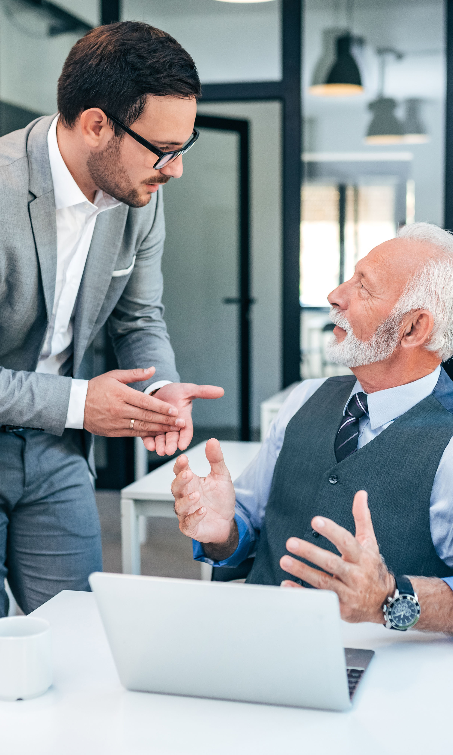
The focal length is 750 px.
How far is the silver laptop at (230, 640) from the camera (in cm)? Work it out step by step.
Opposite edges: (105, 633), (373, 654)
Actual size ≈ 30.9 cm
Apparent size = √((373 - 105)² + (654 - 633)²) = 269 px
Distance from the camera = focal length × actual size / apparent size = 750 × 30.9 / 269 = 86.2 cm
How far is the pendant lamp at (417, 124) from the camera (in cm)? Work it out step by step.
Opposite edges: (416, 98), (416, 143)
Actual size ≈ 25.7 cm
Apparent size = 143 - 98 = 45 px
Distance from the camera = focal length × actual size / apparent size = 750 × 25.7 / 45 = 428.3 cm
